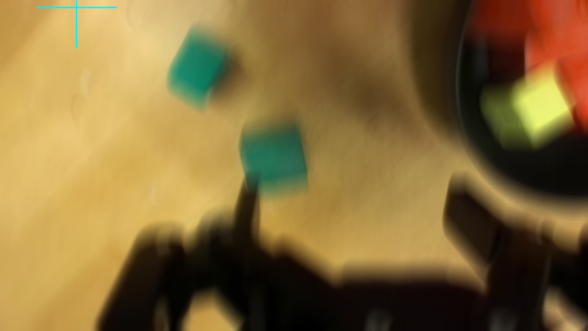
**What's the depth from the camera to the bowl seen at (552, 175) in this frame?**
Depth: 22.0 centimetres.

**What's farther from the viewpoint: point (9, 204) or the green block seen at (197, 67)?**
It's point (9, 204).

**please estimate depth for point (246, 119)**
Its depth is about 24.6 centimetres.

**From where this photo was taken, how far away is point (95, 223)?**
27.7 centimetres.

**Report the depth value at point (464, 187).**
That's 14.8 centimetres.

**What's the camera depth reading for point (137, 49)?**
Maybe 22.8 centimetres.

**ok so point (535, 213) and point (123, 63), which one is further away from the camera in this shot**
Point (535, 213) is further.

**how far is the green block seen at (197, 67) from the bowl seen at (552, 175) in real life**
Just about 23.0 centimetres.

